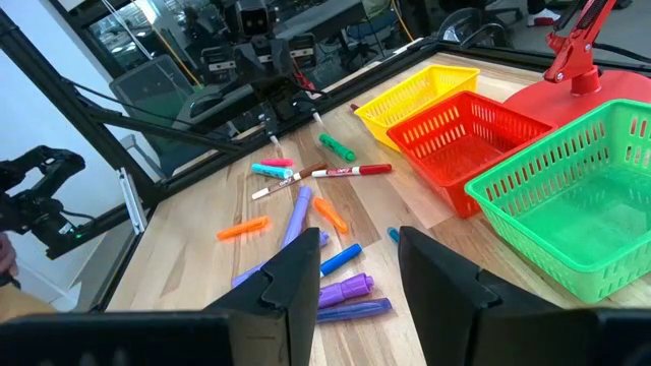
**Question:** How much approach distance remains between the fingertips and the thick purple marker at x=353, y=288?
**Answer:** About 0.146 m.

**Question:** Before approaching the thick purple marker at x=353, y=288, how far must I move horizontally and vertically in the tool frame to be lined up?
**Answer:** Right 0.008 m, down 0.137 m.

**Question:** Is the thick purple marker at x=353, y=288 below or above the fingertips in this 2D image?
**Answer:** Below.

